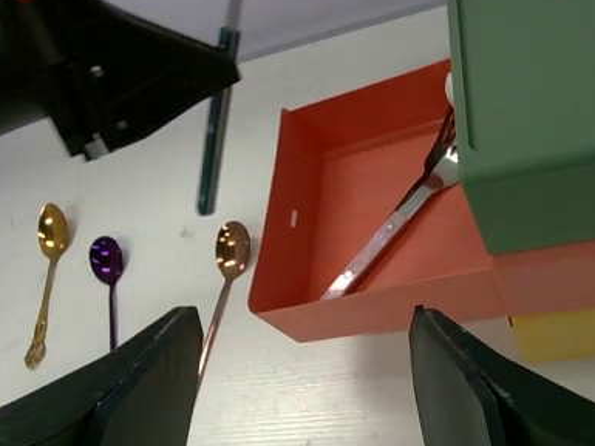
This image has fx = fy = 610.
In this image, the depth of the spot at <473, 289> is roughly 34.5 cm.
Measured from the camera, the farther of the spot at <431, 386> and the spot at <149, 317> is the spot at <149, 317>.
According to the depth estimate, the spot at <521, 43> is 29.6 cm from the camera.
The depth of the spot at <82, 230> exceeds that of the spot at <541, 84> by 44.0 cm.
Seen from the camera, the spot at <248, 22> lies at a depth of 77.8 cm.
